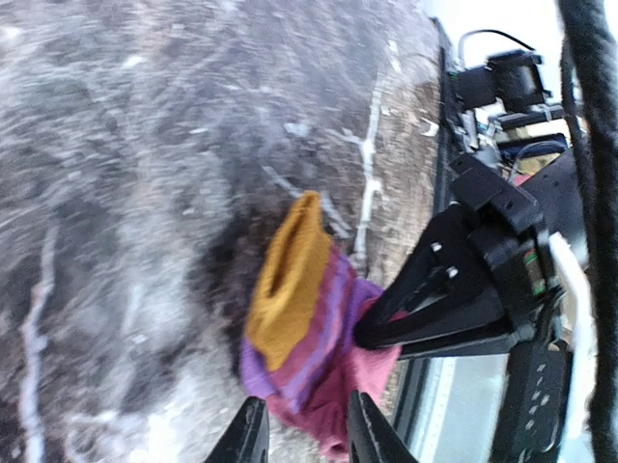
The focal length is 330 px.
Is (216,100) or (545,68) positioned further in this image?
(545,68)

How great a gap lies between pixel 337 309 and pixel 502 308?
7.9cm

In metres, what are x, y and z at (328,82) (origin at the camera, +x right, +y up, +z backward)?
(0.018, 0.099, -0.203)

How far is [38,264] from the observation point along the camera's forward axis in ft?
0.262

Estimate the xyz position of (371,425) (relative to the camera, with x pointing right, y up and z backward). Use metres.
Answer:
(0.016, -0.045, -0.067)

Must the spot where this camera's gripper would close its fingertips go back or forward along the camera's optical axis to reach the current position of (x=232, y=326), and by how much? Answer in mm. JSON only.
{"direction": "forward", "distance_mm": 41}

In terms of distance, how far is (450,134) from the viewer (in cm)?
39.6

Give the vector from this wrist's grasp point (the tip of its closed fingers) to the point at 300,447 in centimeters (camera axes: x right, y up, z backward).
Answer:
(-0.2, -6.1, -6.0)

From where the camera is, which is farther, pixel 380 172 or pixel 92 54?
pixel 380 172

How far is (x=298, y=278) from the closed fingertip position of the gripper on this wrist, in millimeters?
61

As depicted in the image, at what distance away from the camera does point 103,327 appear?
3.68 inches

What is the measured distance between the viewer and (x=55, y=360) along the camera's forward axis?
0.259 ft

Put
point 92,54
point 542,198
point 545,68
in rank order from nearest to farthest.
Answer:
point 92,54 < point 542,198 < point 545,68

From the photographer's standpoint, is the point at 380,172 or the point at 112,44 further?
the point at 380,172

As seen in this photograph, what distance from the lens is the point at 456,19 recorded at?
502 mm

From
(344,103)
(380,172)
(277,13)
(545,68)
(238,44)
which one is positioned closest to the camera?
(238,44)

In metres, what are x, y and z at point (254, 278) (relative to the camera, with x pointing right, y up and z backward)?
(-0.020, -0.020, -0.143)

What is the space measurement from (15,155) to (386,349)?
0.577ft

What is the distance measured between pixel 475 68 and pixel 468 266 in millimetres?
398

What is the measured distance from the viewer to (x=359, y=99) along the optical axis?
229mm

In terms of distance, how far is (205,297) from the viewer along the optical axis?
0.124m

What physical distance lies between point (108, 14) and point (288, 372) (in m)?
0.167

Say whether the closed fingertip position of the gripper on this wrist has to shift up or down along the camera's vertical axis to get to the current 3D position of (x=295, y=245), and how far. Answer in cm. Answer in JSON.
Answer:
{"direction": "up", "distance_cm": 4.6}

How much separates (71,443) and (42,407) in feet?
0.053

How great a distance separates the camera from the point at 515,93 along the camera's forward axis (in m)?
0.348

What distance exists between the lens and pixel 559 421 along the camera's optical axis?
68 millimetres

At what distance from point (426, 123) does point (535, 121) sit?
1.591 feet
